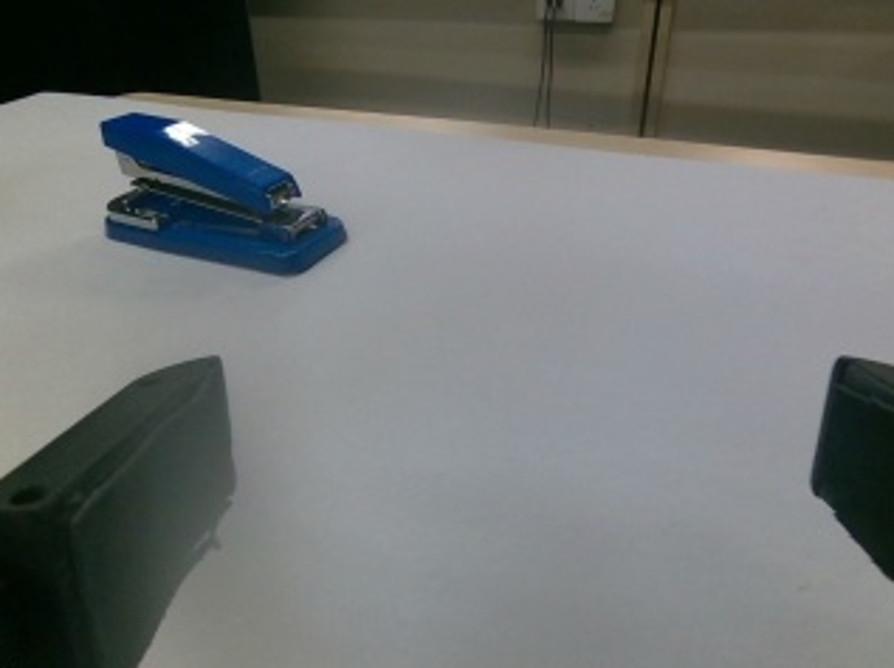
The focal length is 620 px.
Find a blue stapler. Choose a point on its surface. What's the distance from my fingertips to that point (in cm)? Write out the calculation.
Where the fingertips would meet: pixel (512, 373), depth ≈ 11.2 cm
Blue stapler: pixel (210, 207), depth ≈ 30.7 cm
Forward = object depth - fingertip depth = 30.7 - 11.2 = 19.5 cm
Right of the fingertips ≈ -13.7 cm
Down from the fingertips ≈ -7.2 cm
Total distance = sqrt(forward^2 + right^2 + down^2) = sqrt(19.5^2 + (-13.7)^2 + (-7.2)^2) = 24.9 cm
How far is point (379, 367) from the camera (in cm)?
23.1
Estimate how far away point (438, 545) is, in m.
0.167
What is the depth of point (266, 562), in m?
0.165
